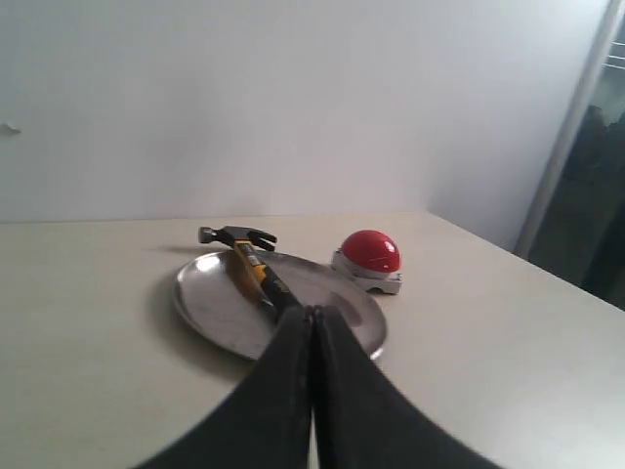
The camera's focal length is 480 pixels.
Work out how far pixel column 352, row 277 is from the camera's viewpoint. 67.1 cm
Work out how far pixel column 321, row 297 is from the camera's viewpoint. 62.5 cm
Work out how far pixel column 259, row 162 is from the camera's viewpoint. 79.3 cm
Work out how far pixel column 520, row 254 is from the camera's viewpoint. 131.3 cm
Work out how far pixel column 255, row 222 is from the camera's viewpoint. 81.1 cm
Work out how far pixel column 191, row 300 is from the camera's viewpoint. 49.4 cm
